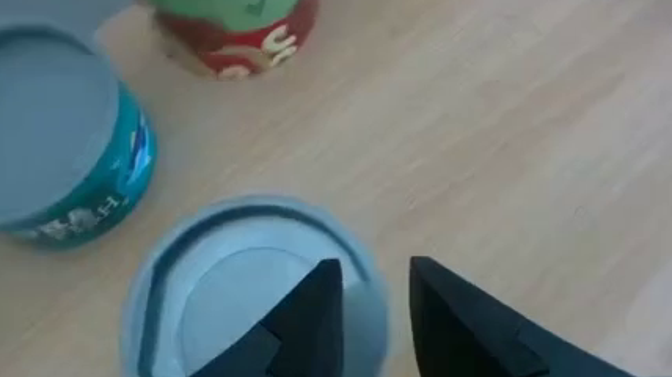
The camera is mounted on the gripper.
- In which lateral direction, left or right, does the teal can sit relative to the gripper?
- Left.
